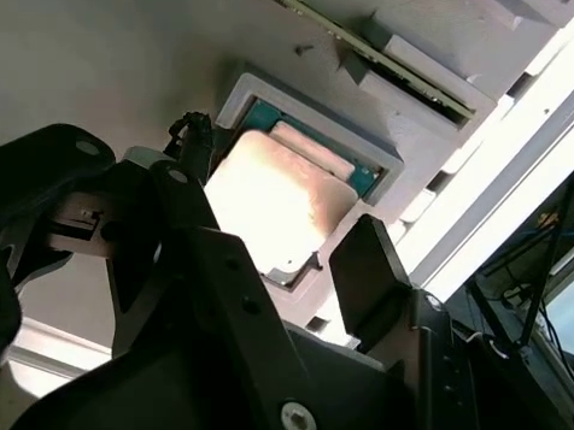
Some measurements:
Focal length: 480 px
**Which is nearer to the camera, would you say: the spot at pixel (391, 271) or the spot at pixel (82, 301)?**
the spot at pixel (391, 271)

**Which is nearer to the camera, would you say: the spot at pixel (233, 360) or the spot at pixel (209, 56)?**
the spot at pixel (233, 360)

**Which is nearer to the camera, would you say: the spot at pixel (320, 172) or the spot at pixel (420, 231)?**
the spot at pixel (320, 172)

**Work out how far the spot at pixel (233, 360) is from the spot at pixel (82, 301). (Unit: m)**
around 0.137 m

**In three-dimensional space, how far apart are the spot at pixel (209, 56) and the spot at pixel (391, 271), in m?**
around 0.081 m

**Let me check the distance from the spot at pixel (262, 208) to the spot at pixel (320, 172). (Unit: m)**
around 0.021 m

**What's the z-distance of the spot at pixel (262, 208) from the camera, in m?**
around 0.150 m

